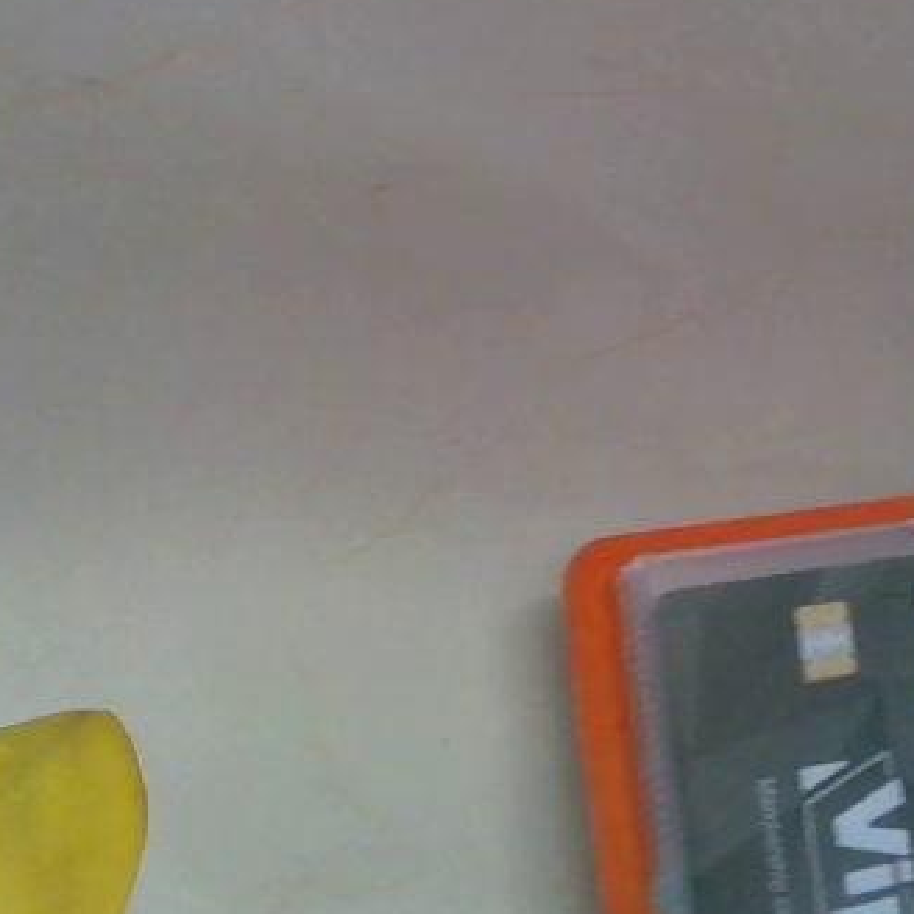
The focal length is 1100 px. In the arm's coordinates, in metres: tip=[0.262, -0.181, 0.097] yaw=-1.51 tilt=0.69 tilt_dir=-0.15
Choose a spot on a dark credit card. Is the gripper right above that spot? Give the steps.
Dark credit card: at (851, 862)
Going straight down, the gripper lands at: (524, 693)
Error right in the image ≈ 0.048 m
Error up in the image ≈ -0.025 m
Image right, in the arm's axes = (cos(yaw), sin(yaw)) = (cos(-1.51), sin(-1.51)) = (0.061, -0.998)
Image up, in the arm's axes = (-sin(yaw), cos(yaw)) = (0.998, 0.061)
Move = error right × image right + error up × image up = 0.048 × (0.061, -0.998) + (-0.025) × (0.998, 0.061) = (-0.022, -0.049) m
Target = tip + move = (0.262, -0.181) + (-0.022, -0.049) = (0.240, -0.230) m
Length of the move = √((-0.022)² + (-0.049)²) = 0.054 m
Lined up (within 0.02 m)? 0.054 ≥ 0.02, so no
